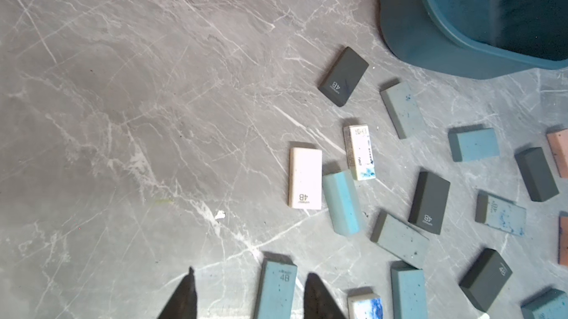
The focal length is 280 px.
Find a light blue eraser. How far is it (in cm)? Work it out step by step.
Location: (337, 183)
Edges: (328, 207), (358, 199)
Span in pixels = sqrt((358 - 328)^2 + (207 - 199)^2) = 31 px
Actual span ≈ 2.4 cm
Depth = focal length * actual span / span in pixels = 280 * 2.4 / 31 = 21.7 cm
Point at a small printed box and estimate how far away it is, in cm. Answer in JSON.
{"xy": [357, 132], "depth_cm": 23.0}
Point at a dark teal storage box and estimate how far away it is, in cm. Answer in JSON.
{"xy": [484, 4], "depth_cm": 29.3}
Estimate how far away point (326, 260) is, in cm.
22.2
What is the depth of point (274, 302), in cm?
19.9
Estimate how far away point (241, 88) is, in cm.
22.7
